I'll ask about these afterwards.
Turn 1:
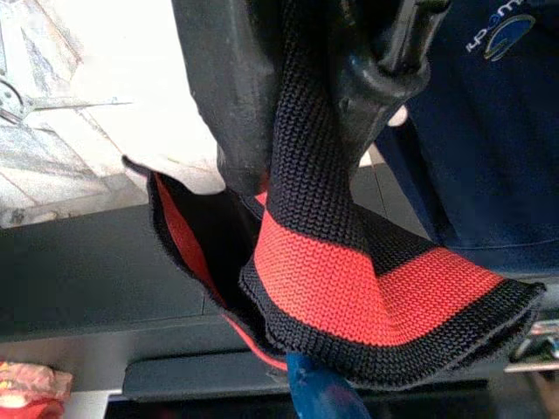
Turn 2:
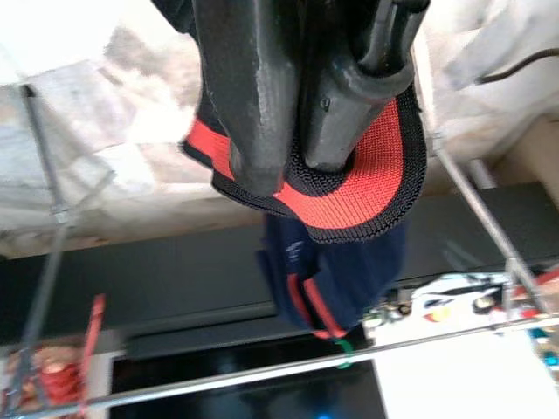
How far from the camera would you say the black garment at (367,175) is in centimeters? 8.8
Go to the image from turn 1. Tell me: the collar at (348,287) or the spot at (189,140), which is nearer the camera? collar at (348,287)
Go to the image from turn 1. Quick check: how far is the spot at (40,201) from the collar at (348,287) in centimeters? 140.1
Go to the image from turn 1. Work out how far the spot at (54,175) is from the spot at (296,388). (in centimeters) 126.2
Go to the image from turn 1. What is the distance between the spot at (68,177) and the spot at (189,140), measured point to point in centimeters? 44.6
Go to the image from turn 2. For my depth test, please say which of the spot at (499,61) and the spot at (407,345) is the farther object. spot at (499,61)
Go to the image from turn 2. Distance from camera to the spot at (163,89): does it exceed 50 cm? yes
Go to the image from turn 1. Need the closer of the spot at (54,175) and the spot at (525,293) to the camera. spot at (525,293)
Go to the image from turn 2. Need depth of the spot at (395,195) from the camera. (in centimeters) 9.2
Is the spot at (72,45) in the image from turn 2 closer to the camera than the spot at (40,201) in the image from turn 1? yes
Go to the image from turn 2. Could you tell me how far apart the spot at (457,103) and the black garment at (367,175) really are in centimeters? 139.1
